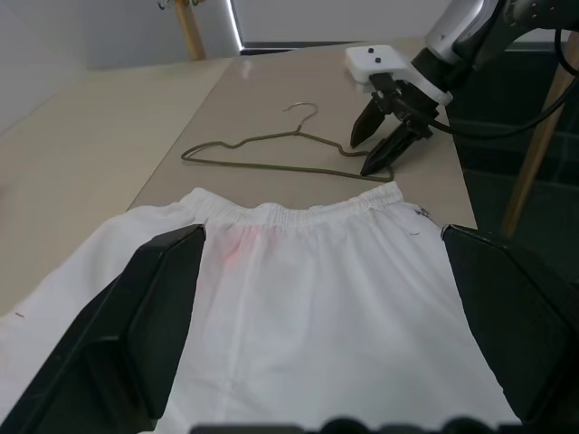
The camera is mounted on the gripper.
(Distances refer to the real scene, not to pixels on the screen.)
How far do you reckon pixel (238, 297) is from pixel (249, 376)? A rough figure will do. 65 mm
From pixel (311, 295), how far is pixel (225, 140)? A rough figure will do. 297 mm
camera to pixel (311, 295) distance pls
A rough figure will do. 281 mm
Check whether the distance from the camera to pixel (249, 376) is below 300 mm. Return a boolean. true
Say the depth of pixel (238, 297). A rough figure will do. 287 mm
Camera-to-pixel (99, 249) range? A rough figure will do. 334 mm
closest to cam between pixel (540, 263) and pixel (225, 140)? pixel (540, 263)
